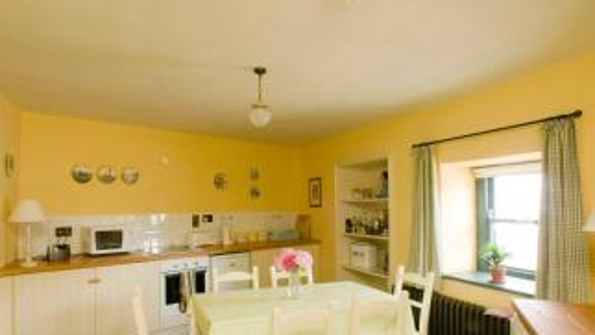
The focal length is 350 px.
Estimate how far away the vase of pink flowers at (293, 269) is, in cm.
244.3
